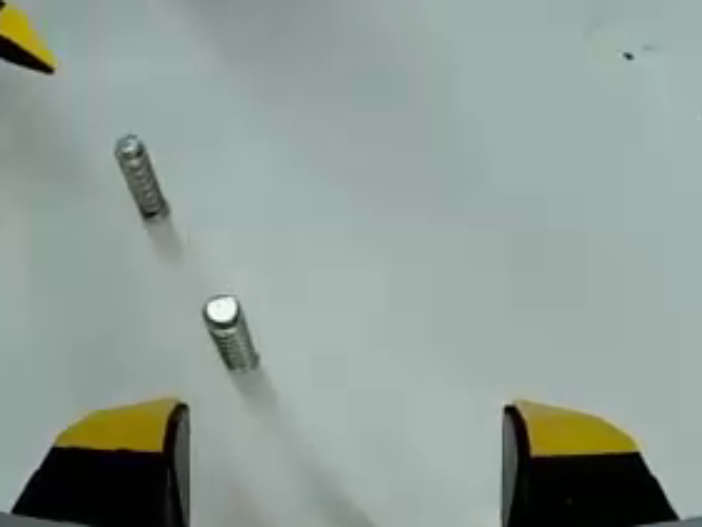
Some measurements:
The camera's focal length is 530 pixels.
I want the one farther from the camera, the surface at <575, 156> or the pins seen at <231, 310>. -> The surface at <575, 156> is deeper.
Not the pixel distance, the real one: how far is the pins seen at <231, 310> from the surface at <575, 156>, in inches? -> Roughly 9.7in.
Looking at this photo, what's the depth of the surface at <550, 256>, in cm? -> It's 28.2cm away.
